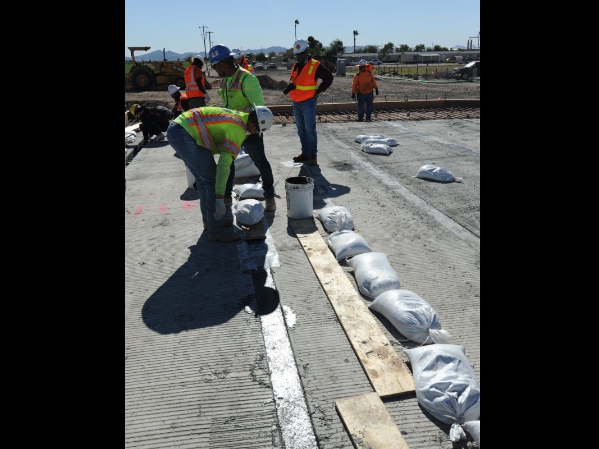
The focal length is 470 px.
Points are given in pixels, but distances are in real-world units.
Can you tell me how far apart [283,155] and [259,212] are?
3644 millimetres

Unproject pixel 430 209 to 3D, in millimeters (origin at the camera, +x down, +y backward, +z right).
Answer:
(-184, -5646, 1566)

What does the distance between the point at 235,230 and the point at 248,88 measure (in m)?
1.76

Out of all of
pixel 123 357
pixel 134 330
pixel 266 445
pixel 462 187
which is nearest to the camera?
pixel 123 357

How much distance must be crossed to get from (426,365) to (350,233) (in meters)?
1.97

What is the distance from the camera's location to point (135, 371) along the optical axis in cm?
291

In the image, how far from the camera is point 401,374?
9.04ft

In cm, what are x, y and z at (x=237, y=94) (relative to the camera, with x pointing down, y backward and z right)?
(-156, -568, -74)

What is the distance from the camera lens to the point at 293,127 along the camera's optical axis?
1113cm

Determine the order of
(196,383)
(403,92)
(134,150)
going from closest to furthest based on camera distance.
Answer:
(196,383), (134,150), (403,92)

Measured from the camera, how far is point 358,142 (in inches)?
371

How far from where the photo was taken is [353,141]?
9.58 metres

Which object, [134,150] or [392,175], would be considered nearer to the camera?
[392,175]

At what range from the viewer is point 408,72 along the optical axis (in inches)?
1663

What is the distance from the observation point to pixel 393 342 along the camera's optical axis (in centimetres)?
311

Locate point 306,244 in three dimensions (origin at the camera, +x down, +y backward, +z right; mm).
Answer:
(199, -4613, 66)

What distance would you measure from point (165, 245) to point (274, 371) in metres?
2.35

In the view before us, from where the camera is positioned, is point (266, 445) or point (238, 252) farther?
point (238, 252)

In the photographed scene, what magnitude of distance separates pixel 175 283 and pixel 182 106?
236 inches

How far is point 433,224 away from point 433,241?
0.50 m

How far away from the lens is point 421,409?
8.31 feet

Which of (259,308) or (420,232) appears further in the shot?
(420,232)

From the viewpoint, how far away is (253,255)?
14.6ft
